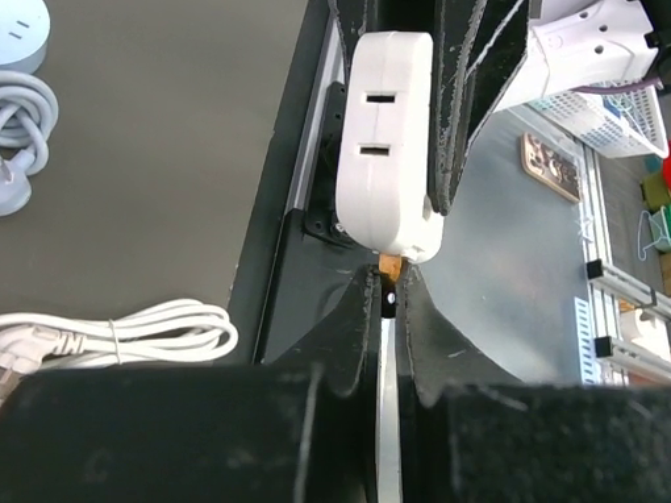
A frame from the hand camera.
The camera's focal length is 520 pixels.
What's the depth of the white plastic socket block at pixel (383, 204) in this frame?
Roughly 11.7cm
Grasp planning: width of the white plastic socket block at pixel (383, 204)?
Roughly 2.0cm
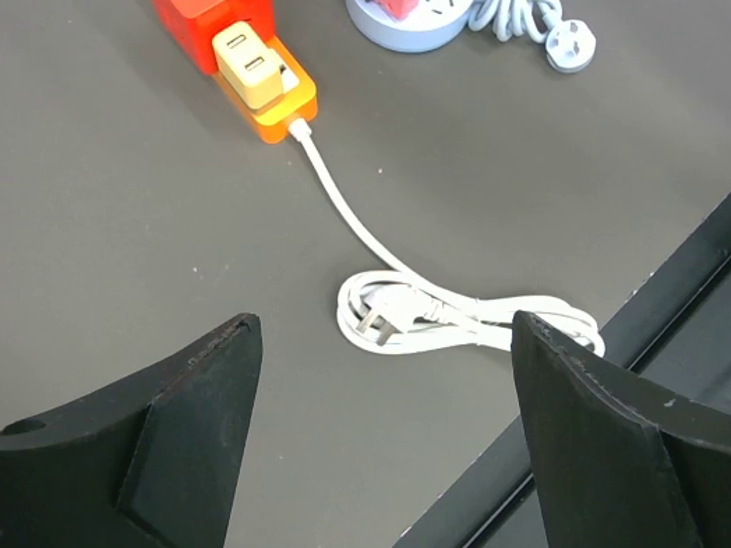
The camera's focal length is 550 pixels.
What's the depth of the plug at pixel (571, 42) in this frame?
Roughly 41.0cm
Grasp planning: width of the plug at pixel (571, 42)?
Roughly 3.6cm
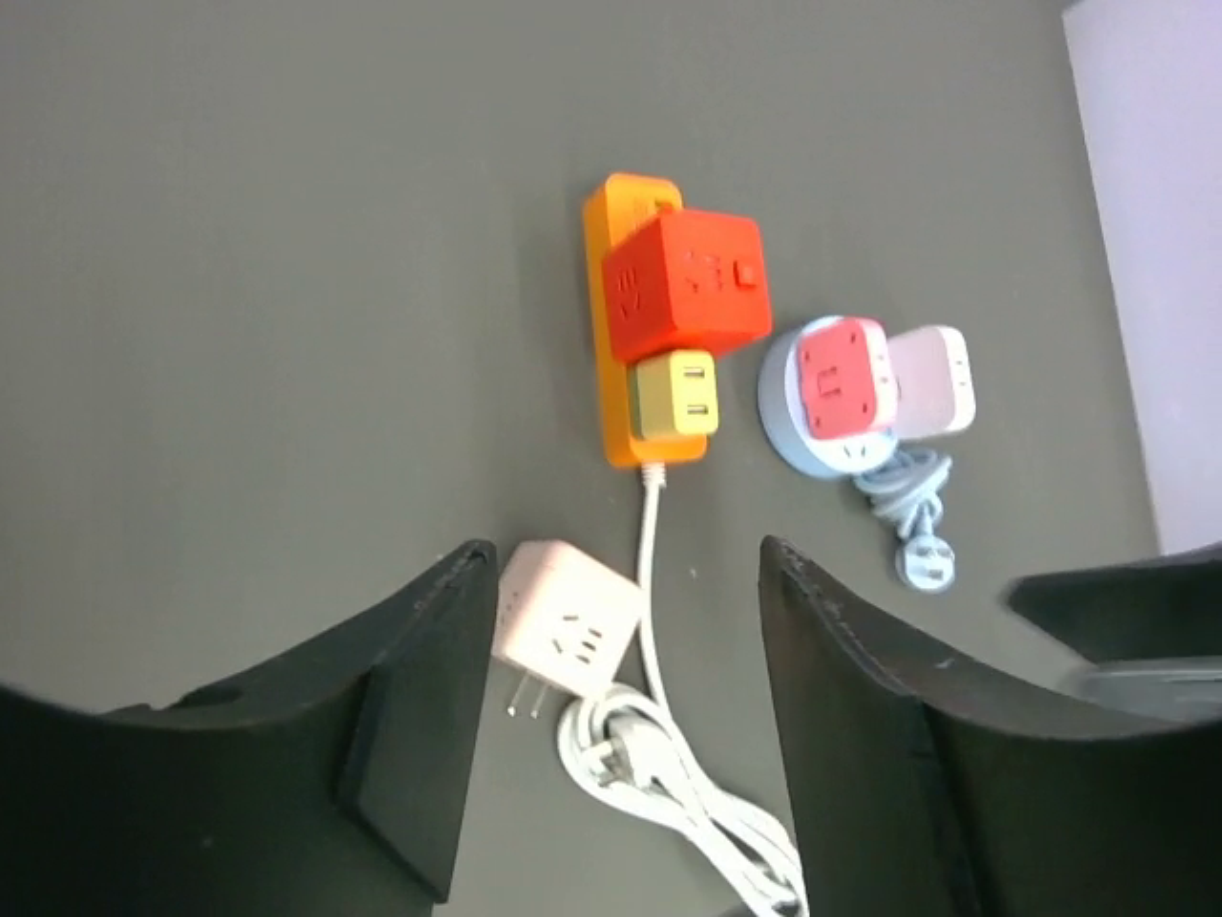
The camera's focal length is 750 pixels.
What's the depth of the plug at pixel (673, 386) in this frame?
Roughly 35.1cm
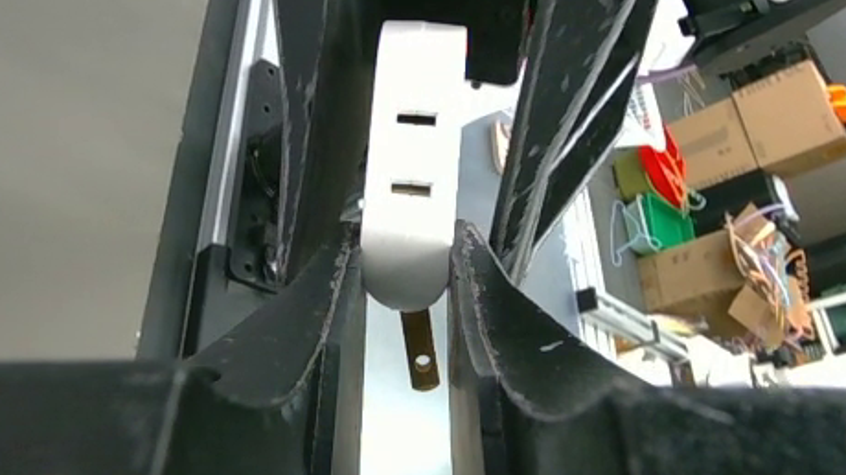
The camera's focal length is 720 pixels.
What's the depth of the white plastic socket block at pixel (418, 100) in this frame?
Roughly 13.3cm
